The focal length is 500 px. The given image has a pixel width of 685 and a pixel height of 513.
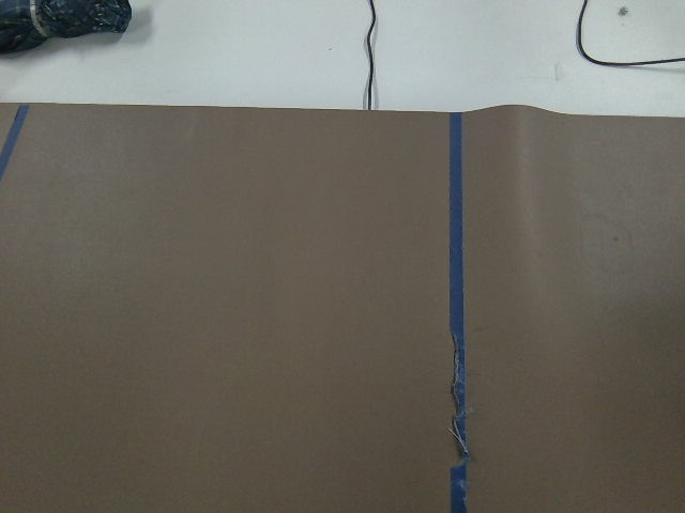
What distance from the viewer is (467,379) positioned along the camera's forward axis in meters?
0.35

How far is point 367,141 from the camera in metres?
0.43

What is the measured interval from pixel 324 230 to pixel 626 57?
436mm

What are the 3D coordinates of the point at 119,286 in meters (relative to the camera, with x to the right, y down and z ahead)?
(-0.177, 0.022, 0.394)

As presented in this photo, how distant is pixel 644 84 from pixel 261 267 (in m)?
0.48

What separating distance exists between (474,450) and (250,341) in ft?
0.57

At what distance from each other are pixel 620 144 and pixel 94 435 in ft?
1.53

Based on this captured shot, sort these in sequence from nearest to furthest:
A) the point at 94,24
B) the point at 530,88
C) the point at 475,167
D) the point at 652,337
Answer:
the point at 652,337
the point at 475,167
the point at 530,88
the point at 94,24

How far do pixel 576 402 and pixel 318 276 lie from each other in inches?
8.00

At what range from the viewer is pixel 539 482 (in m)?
0.32

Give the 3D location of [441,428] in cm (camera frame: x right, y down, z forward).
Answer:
(6.7, 11.5, 34.0)

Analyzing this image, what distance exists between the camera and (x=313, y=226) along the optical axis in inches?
15.87

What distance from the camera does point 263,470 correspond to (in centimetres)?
33.7

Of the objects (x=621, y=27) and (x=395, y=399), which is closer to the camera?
(x=395, y=399)

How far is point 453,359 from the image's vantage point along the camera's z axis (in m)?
0.36

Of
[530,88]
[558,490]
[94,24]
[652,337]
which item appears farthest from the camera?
[94,24]

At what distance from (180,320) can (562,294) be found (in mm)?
287

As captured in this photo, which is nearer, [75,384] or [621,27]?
[75,384]

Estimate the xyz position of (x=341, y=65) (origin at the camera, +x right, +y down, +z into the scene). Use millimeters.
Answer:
(-1, -231, 593)

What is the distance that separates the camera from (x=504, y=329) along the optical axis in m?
0.36

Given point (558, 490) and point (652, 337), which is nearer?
point (558, 490)

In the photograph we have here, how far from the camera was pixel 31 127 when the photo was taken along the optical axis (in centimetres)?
45.9

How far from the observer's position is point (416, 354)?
0.36 m
